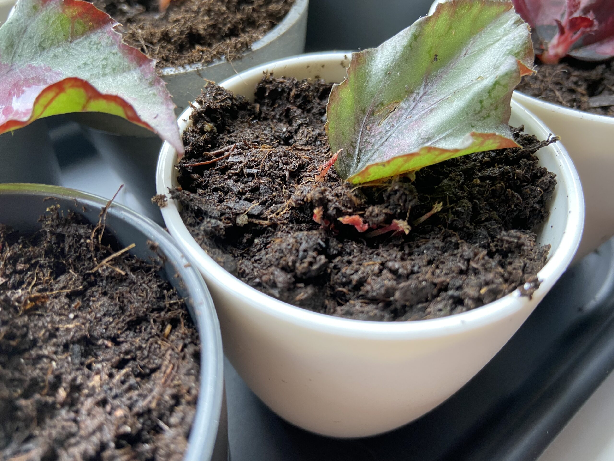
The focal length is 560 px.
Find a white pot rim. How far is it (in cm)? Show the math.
Location: (364, 325)
Endpoints: (168, 230), (564, 270)
Size in pixels = √((564 − 168)² + (270 − 230)²) = 398 px
Physical size ≈ 8.2 cm
Depth = focal length × physical size ÷ size in pixels = 560 × 8.2 ÷ 398 = 11.5 cm
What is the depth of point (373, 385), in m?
0.120
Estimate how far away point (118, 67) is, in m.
0.124
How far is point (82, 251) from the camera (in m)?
0.137
